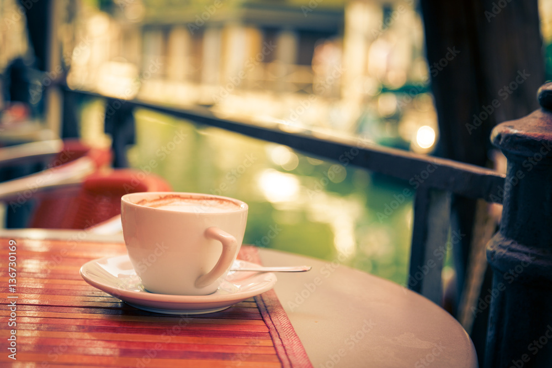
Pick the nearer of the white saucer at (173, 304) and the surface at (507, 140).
The white saucer at (173, 304) is nearer the lens.
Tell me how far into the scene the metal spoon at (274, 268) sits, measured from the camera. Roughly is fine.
Depth: 67 cm.
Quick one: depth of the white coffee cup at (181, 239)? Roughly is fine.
It's about 61 cm away.
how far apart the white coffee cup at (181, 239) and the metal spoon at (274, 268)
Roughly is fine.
Looks like 9 cm.
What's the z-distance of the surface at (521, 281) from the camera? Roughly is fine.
Around 70 cm.
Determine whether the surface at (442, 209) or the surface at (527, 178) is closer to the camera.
The surface at (527, 178) is in front.
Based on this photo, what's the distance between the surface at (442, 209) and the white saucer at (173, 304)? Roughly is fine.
About 38 cm apart.
